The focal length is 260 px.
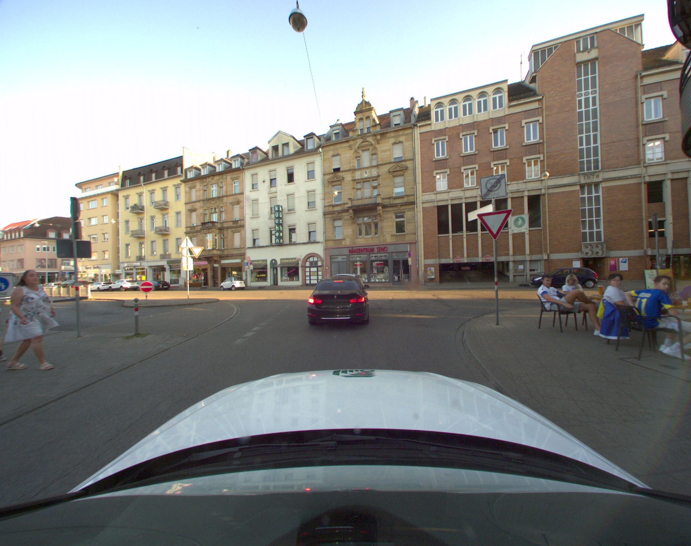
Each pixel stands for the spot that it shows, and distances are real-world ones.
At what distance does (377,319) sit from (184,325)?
20.4 feet

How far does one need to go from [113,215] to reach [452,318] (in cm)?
5987

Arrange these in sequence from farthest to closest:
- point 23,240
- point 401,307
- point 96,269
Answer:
1. point 23,240
2. point 96,269
3. point 401,307

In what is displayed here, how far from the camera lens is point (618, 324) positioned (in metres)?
4.49

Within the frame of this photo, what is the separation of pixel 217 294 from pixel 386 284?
53.7 ft

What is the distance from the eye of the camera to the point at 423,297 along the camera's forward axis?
528 inches

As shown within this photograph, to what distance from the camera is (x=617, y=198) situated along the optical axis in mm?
21330

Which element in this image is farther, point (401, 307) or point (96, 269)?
point (96, 269)

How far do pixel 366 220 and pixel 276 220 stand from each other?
36.4ft

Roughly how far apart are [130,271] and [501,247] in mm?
55211

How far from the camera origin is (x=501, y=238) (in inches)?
961

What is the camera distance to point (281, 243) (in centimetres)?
3196

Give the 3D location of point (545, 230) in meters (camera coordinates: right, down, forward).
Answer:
(17.44, -3.59, 23.07)

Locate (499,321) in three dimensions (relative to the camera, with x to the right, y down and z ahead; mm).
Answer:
(4038, 1350, 7002)

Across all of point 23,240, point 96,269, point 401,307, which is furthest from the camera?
point 23,240

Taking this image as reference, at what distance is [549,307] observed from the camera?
605cm

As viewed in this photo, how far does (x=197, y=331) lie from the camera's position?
7474mm

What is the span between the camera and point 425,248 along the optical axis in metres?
26.6

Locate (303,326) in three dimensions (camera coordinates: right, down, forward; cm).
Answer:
(-132, 153, 727)

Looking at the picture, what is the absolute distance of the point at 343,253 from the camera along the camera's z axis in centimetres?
2977

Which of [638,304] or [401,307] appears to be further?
[401,307]

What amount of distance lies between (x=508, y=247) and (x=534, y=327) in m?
21.2
